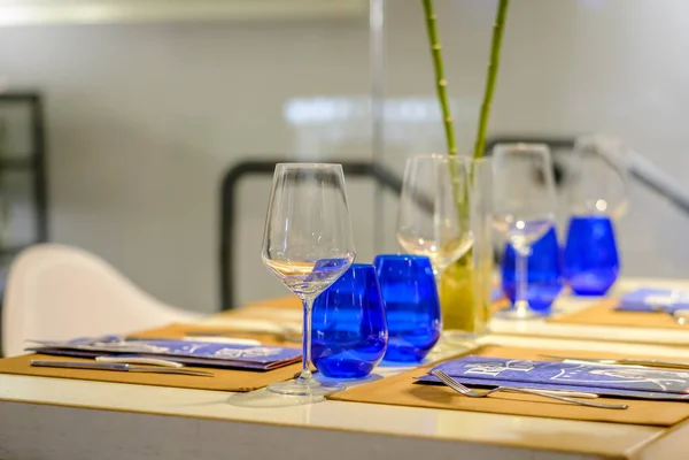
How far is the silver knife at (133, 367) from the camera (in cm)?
191.0
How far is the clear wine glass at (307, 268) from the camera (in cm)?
177.9
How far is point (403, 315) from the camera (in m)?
1.959
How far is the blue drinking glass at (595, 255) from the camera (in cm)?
260.5
